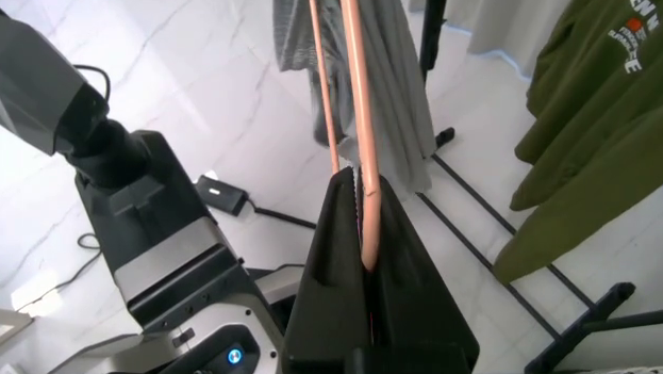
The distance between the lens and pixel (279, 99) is 150.5 cm.
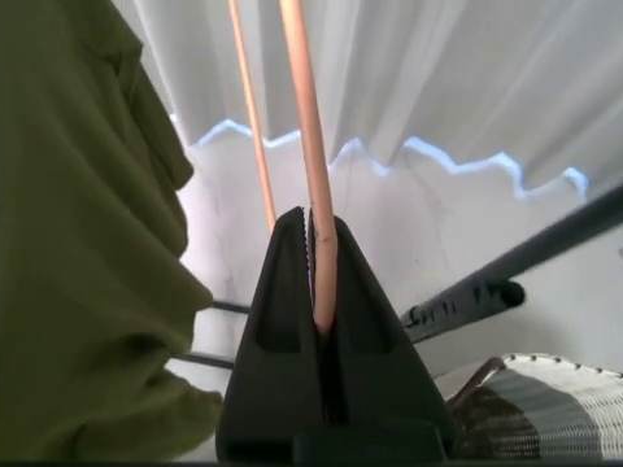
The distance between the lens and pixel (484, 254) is 120.4 cm.
